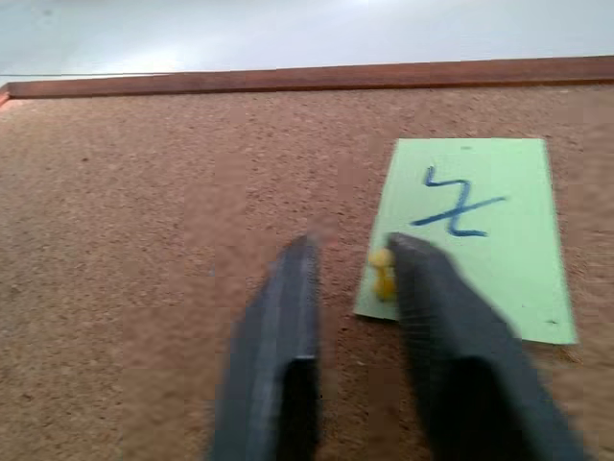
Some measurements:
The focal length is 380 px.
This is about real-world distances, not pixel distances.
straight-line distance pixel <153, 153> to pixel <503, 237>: 15.0 centimeters
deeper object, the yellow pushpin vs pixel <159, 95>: pixel <159, 95>
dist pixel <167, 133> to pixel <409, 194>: 12.2 centimeters
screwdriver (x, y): not visible
